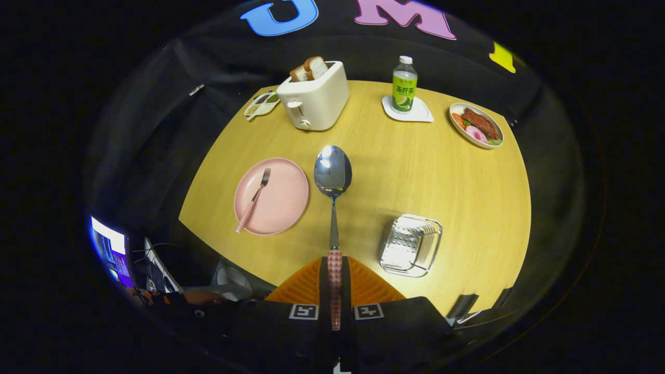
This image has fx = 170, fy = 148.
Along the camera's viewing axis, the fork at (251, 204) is 38.4cm out.
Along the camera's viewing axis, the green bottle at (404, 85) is 30.7cm out.
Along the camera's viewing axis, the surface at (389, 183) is 35.6cm out.
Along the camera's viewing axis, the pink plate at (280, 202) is 38.6cm out.
